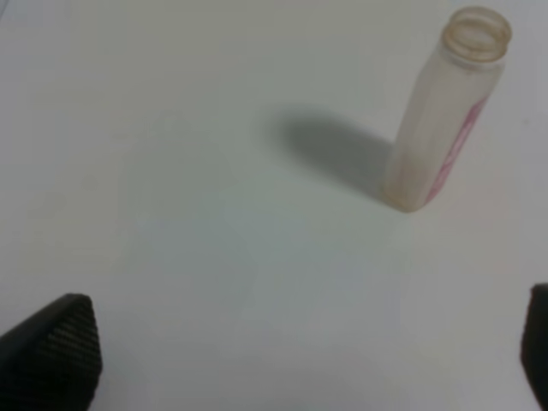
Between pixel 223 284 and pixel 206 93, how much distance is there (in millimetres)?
199

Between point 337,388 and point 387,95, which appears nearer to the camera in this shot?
point 337,388

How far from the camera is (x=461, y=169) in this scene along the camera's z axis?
442 mm

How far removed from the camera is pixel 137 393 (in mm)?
313

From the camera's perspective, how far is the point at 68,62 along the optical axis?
494 mm

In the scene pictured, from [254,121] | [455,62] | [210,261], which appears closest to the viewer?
[455,62]

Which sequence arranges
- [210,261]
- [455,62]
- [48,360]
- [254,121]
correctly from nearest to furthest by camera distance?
[48,360]
[455,62]
[210,261]
[254,121]

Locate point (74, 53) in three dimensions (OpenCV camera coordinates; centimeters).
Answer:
(-19.5, -14.9, 50.2)

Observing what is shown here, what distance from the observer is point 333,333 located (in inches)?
13.58

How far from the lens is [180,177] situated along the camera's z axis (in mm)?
418

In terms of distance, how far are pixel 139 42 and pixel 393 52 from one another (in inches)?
10.00

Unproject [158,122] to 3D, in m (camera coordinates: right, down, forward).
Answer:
(-0.104, -0.075, 0.454)

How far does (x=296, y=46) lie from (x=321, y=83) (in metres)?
0.058

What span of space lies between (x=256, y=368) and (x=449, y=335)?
0.131m

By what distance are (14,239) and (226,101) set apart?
0.210 meters

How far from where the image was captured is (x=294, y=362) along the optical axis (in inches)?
13.03

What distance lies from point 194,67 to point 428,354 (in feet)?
1.090

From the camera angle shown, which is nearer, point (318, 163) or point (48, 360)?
point (48, 360)

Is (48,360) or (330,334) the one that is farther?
(330,334)

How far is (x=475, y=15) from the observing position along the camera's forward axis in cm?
29.5

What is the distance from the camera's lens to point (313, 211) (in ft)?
1.331

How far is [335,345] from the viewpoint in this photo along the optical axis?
13.38 inches

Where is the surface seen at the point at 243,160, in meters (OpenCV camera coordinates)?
(-0.029, -0.040, 0.434)
